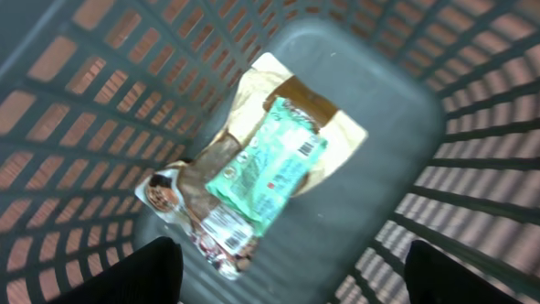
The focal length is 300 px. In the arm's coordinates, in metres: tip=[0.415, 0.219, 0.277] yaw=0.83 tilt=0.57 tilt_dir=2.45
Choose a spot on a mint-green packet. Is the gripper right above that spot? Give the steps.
Mint-green packet: pixel (253, 185)
Where the gripper would land: (295, 203)
Gap right in the image ≈ -0.042 m
Gap up in the image ≈ 0.020 m
Image right, in the arm's axes = (cos(yaw), sin(yaw)) = (cos(0.83), sin(0.83)) = (0.675, 0.738)
Image up, in the arm's axes = (-sin(yaw), cos(yaw)) = (-0.738, 0.675)
Move = gap right * image right + gap up * image up = -0.042 * (0.675, 0.738) + 0.020 * (-0.738, 0.675) = (-0.043, -0.017) m
New position = tip + move = (0.415, 0.219) + (-0.043, -0.017) = (0.372, 0.202) m
Length of the move = sqrt((-0.043)^2 + (-0.017)^2) = 0.046 m
Lined up (within 0.02 m)? 0.046 >= 0.02, so no
